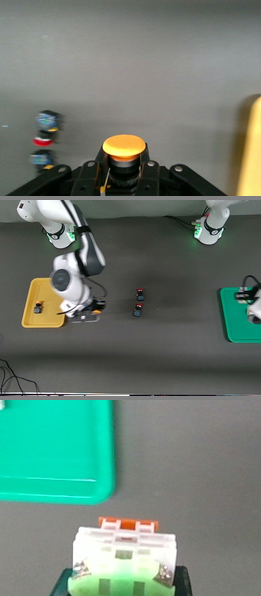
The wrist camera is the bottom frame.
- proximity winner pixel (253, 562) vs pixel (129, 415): pixel (129, 415)
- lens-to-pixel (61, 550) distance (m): 0.634
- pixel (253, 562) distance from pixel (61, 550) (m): 0.314
